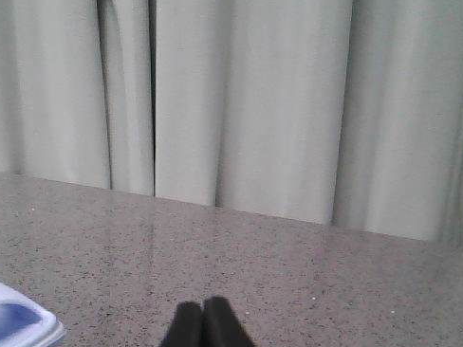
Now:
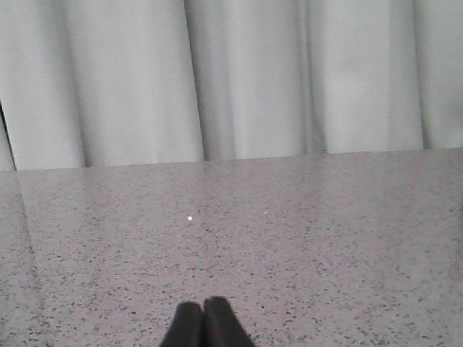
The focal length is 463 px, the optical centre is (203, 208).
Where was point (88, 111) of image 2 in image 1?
[230, 155]
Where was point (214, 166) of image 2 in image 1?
[340, 233]
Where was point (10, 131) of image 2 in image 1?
[158, 160]
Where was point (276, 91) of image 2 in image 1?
[423, 174]
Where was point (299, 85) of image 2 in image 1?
[449, 173]
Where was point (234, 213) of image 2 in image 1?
[359, 304]
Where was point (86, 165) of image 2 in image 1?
[217, 205]
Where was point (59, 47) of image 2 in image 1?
[218, 96]
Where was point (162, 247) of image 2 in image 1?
[285, 328]
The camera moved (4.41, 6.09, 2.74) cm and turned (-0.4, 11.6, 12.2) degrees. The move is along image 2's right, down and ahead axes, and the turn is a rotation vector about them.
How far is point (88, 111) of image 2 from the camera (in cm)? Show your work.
Same point in image 1: (230, 155)
Lens distortion: small
Corrected for the turn = (230, 155) rotated by (0.4, -11.6, -12.2) degrees = (124, 157)
Parallax in y = 157 - 111 = 46 px
Pixels from centre = 157 - 208 = -51 px
Depth = (focal length * move down - pixels from centre * move ahead) / parallax = (463 * 6.09 - (-51) * 2.74) / 46 = (2819.67 - (-139.74)) / 46 = 2959.41 / 46 = 64.3 cm
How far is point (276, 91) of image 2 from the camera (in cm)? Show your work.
Same point in image 1: (423, 174)
Lens distortion: small
Corrected for the turn = (423, 174) rotated by (0.4, -11.6, -12.2) degrees = (306, 140)
Parallax in y = 140 - 91 = 49 px
Pixels from centre = 140 - 208 = -68 px
Depth = (focal length * move down - pixels from centre * move ahead) / parallax = (463 * 6.09 - (-68) * 2.74) / 49 = (2819.67 - (-186.32)) / 49 = 3005.99 / 49 = 61.3 cm
